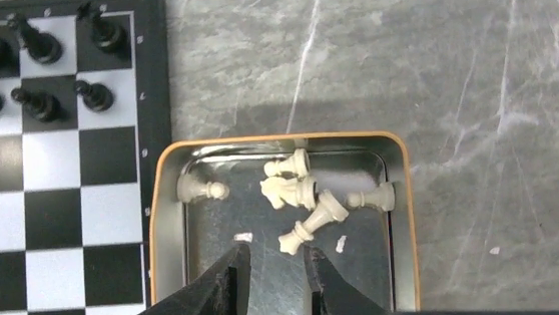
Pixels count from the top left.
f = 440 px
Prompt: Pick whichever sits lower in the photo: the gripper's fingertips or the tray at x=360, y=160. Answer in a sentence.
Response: The gripper's fingertips are lower in the photo.

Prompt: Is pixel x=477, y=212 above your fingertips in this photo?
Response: Yes.

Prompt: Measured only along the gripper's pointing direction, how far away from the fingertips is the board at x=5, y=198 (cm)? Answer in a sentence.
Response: Projected onto the approach axis, the distance from the fingertips to the board at x=5, y=198 comes to 7.2cm.

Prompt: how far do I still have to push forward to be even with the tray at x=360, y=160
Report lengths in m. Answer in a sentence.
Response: To be level with the tray at x=360, y=160, the gripper must still advance 0.095m.

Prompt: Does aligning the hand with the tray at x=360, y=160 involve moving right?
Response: Yes

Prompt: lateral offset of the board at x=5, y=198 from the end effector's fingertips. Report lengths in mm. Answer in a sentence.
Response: The left/right gap between the gripper fingers and the board at x=5, y=198 measures 152mm to the left.

